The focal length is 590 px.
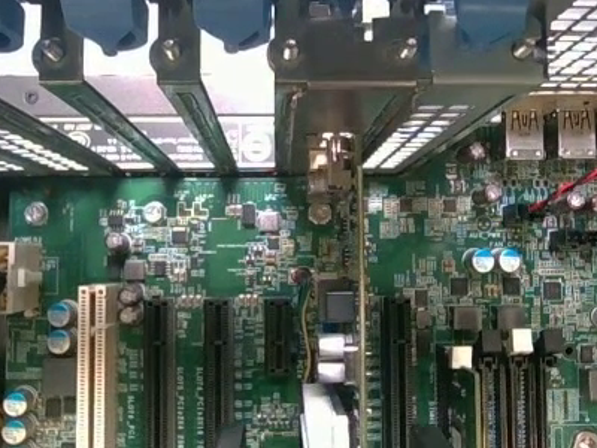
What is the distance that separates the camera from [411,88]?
4.13 inches

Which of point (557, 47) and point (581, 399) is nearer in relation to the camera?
point (557, 47)

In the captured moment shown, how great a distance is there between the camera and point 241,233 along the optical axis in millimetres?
207

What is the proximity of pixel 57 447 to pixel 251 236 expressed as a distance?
0.10 meters

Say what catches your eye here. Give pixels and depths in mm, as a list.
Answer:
- gpu [332,347]: 148 mm

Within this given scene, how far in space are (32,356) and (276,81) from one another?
0.493 feet

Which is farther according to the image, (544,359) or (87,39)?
(544,359)

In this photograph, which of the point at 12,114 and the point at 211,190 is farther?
the point at 211,190

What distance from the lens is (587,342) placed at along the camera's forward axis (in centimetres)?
20.9

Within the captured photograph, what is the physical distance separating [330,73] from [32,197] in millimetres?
145

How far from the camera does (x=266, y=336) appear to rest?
0.20 metres

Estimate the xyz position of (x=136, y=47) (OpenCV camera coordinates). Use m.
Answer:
(-0.027, -0.029, 0.096)

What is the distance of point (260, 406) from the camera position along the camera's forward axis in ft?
0.67

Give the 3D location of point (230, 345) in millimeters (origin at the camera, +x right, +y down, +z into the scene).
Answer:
(-24, 42, 203)

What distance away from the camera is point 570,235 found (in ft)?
0.68

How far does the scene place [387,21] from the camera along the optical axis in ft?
0.33

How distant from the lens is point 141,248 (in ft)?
0.67

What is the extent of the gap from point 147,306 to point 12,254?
0.04m
